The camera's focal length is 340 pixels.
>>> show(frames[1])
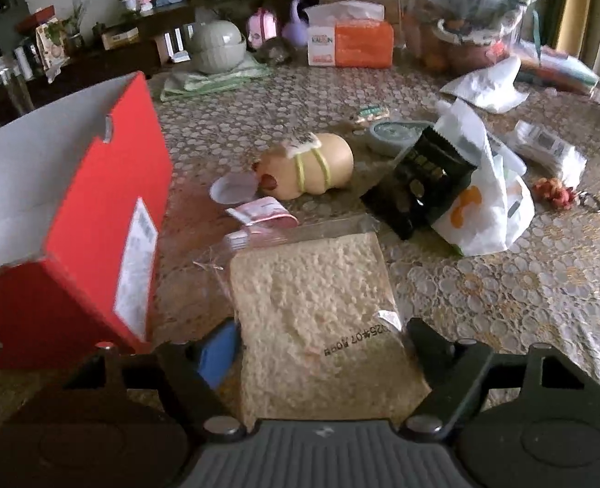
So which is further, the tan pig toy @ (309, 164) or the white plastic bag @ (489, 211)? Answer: The tan pig toy.
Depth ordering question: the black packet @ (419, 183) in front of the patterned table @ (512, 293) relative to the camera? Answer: No.
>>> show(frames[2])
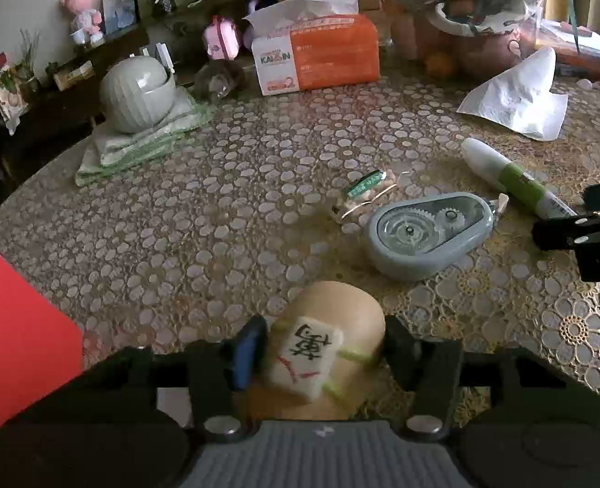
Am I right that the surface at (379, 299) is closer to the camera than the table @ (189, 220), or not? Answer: Yes.
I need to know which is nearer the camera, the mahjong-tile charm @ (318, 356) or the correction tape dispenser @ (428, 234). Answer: The mahjong-tile charm.
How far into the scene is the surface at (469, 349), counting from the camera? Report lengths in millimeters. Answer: About 149 millimetres.
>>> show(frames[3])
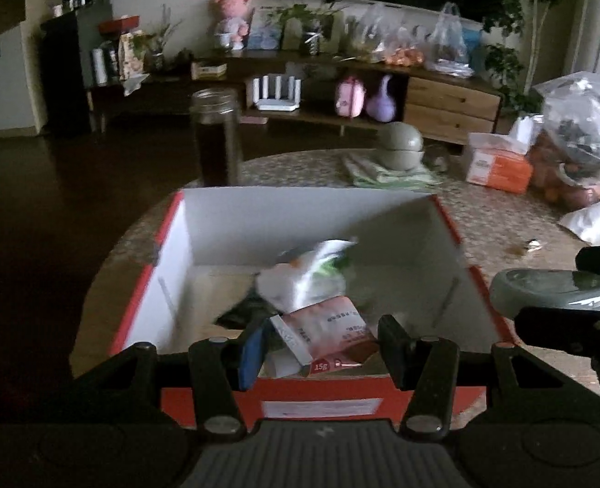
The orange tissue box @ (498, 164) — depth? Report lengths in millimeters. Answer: About 559 millimetres.
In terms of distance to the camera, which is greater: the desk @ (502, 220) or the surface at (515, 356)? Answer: The desk @ (502, 220).
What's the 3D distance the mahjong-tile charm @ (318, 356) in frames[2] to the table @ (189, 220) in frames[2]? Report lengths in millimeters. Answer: About 172 millimetres.
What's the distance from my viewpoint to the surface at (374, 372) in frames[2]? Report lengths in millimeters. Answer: About 118 millimetres.
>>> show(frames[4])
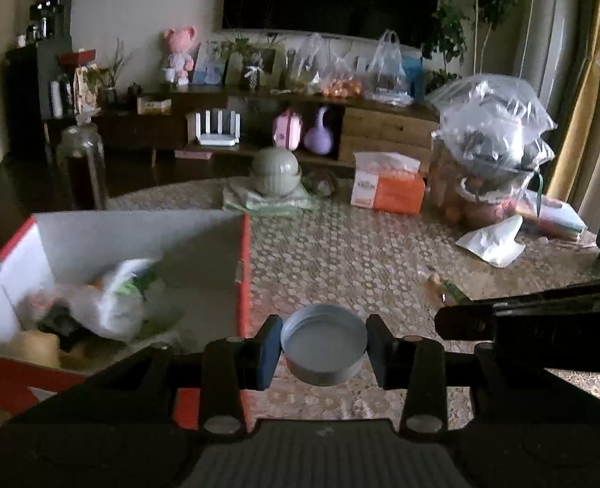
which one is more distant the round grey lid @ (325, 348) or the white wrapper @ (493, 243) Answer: The white wrapper.
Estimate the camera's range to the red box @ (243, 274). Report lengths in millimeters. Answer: About 286 millimetres.
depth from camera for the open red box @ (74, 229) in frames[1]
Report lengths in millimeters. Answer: About 136 millimetres.
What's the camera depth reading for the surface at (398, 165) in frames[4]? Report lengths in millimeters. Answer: About 604 millimetres.
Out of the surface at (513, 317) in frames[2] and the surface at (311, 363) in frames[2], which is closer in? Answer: The surface at (311, 363) in frames[2].
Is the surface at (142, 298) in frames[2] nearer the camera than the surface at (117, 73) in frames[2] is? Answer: Yes.
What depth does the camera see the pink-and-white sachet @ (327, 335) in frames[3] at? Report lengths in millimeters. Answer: About 136 millimetres.
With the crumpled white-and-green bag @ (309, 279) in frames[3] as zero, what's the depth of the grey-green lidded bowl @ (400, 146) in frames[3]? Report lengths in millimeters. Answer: About 271 millimetres.
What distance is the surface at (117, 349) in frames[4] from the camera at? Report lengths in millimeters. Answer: About 295 millimetres.
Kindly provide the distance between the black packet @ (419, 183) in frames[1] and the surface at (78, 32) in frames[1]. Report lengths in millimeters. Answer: About 2412 millimetres.
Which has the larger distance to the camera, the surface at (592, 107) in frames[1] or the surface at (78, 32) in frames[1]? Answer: The surface at (78, 32) in frames[1].
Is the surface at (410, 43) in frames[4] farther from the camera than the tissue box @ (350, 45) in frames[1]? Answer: Yes.
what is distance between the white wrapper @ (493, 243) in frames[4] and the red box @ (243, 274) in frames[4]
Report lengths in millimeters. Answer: About 446 millimetres.
